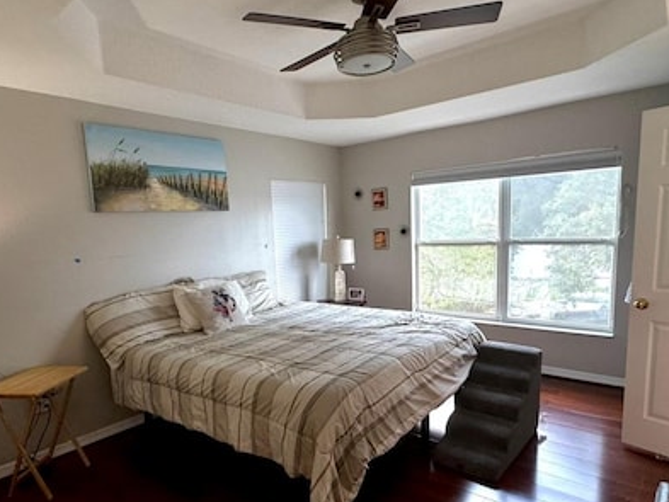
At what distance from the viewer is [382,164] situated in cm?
490

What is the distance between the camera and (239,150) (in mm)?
3970

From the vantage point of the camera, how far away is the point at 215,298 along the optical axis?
10.2 feet

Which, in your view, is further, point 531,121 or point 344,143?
point 344,143

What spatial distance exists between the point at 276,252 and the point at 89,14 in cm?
249

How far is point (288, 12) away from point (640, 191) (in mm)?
2259

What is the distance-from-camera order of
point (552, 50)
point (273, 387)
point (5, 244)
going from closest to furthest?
point (273, 387), point (5, 244), point (552, 50)

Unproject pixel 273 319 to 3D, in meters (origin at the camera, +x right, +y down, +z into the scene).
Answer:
(-0.50, 0.56, 3.40)

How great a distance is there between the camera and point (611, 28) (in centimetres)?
269

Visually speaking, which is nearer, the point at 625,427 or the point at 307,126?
the point at 625,427

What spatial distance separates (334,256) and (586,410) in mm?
2625

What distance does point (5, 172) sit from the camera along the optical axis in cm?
252

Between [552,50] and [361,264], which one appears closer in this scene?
[552,50]

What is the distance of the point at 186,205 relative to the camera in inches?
137

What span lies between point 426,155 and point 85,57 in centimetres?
316

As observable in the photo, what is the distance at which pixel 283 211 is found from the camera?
4.47m

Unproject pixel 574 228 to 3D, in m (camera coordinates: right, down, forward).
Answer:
(2.00, -0.15, 3.90)

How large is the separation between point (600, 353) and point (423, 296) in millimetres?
1698

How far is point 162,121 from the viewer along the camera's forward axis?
133 inches

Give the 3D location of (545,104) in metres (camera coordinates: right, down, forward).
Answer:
(1.68, -1.15, 3.81)

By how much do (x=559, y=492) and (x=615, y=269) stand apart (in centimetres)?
213

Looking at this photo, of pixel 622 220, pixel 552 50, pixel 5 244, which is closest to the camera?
pixel 5 244

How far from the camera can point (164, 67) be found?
2.79m
